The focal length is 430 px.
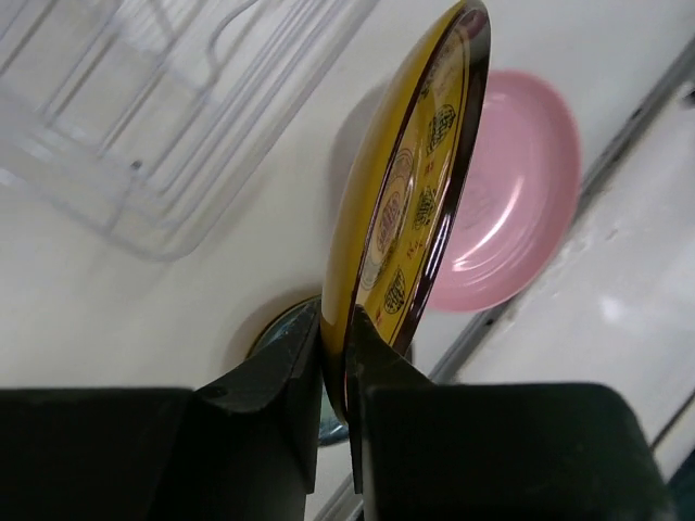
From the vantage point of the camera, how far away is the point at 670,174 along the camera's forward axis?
0.477 meters

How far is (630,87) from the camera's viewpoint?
417 millimetres

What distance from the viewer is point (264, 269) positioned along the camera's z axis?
32.8 cm

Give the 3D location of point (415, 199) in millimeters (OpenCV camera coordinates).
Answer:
(30, -30, 194)

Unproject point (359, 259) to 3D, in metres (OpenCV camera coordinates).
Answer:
(0.003, -0.001, 0.103)

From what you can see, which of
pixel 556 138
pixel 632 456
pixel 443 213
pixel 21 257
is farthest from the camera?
pixel 556 138

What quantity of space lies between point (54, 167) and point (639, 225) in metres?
0.561

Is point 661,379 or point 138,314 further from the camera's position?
point 661,379

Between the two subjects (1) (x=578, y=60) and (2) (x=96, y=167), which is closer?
(2) (x=96, y=167)

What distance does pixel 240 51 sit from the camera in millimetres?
276

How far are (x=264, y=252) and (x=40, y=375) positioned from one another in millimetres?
174

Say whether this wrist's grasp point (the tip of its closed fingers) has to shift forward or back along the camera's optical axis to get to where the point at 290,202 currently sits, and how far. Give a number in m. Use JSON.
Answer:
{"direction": "forward", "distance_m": 0.171}

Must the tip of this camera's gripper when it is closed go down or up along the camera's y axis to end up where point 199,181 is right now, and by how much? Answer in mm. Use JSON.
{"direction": "up", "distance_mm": 74}

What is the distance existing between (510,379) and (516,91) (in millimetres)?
307

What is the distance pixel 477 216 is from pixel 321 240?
0.455ft

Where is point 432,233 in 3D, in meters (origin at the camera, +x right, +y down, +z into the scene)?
(0.039, -0.015, 0.200)

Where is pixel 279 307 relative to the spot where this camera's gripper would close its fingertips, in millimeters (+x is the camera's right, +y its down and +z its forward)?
(-51, 18, 193)

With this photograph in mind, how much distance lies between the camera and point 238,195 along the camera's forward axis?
304 mm

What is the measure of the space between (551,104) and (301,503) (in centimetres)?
36.6

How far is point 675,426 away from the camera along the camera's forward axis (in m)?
0.647

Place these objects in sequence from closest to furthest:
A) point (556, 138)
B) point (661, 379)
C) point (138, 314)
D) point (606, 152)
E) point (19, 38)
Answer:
point (19, 38)
point (138, 314)
point (556, 138)
point (606, 152)
point (661, 379)

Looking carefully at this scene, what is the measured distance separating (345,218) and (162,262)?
23.3 centimetres

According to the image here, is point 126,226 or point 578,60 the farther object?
point 578,60

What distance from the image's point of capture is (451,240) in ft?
1.196

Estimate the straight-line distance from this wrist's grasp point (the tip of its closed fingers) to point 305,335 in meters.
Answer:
0.041

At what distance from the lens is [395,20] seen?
309mm

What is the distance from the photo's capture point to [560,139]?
1.197 ft
